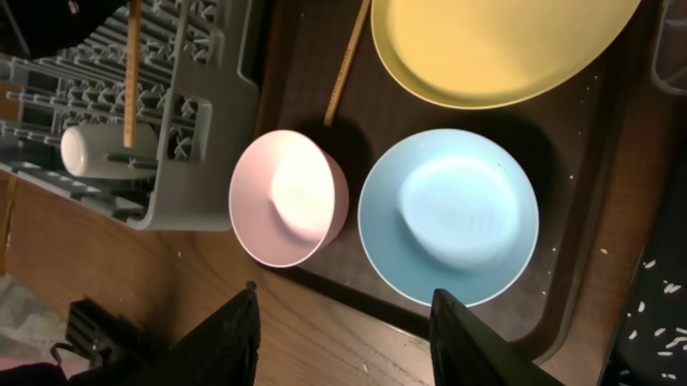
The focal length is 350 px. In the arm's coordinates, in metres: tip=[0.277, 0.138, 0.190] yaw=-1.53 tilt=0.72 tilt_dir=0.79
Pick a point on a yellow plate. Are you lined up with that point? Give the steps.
Yellow plate: pixel (476, 54)
Going straight down, the gripper lands at: (471, 256)
Offset right in the image ≈ 0.006 m
Offset up in the image ≈ 0.155 m
Image right, in the arm's axes = (cos(yaw), sin(yaw)) = (cos(-1.53), sin(-1.53)) = (0.041, -0.999)
Image up, in the arm's axes = (-sin(yaw), cos(yaw)) = (0.999, 0.041)
Move = offset right * image right + offset up * image up = 0.006 * (0.041, -0.999) + 0.155 * (0.999, 0.041) = (0.155, 0.000) m
New position = tip + move = (0.277, 0.138) + (0.155, 0.000) = (0.432, 0.138) m
Distance to move = sqrt(0.155^2 + 0.000^2) = 0.155 m
Lined up (within 0.02 m)? 0.155 >= 0.02, so no
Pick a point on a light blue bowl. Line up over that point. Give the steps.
Light blue bowl: pixel (449, 212)
Going straight down, the gripper lands at: (471, 256)
Offset right in the image ≈ -0.017 m
Offset up in the image ≈ 0.033 m
Image right, in the arm's axes = (cos(yaw), sin(yaw)) = (cos(-1.53), sin(-1.53)) = (0.041, -0.999)
Image up, in the arm's axes = (-sin(yaw), cos(yaw)) = (0.999, 0.041)
Move = offset right * image right + offset up * image up = -0.017 * (0.041, -0.999) + 0.033 * (0.999, 0.041) = (0.032, 0.018) m
New position = tip + move = (0.277, 0.138) + (0.032, 0.018) = (0.309, 0.156) m
Distance to move = sqrt(0.032^2 + 0.018^2) = 0.037 m
Lined up already (within 0.02 m)? 0.037 >= 0.02, so no
